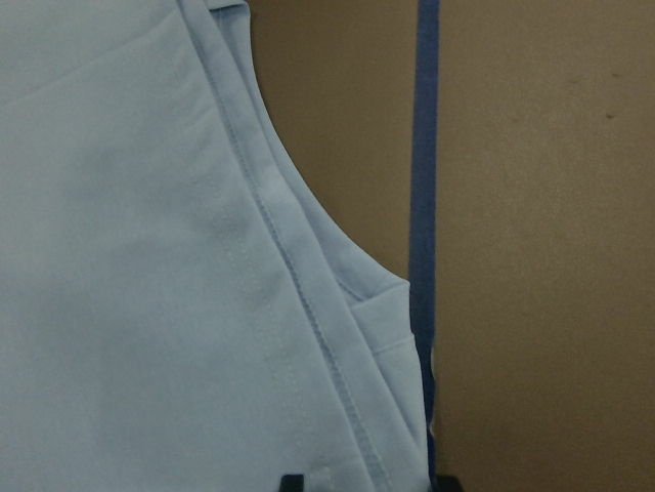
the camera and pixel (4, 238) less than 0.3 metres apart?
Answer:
yes
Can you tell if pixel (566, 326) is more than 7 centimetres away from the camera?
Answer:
yes
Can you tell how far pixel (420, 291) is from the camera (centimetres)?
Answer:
Pixel (420, 291) sits about 17.7 centimetres away.
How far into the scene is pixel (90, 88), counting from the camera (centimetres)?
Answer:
Estimated at 23.1 centimetres.
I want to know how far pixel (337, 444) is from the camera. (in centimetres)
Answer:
Roughly 15.9 centimetres.
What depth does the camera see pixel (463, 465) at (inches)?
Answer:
Approximately 6.1 inches.
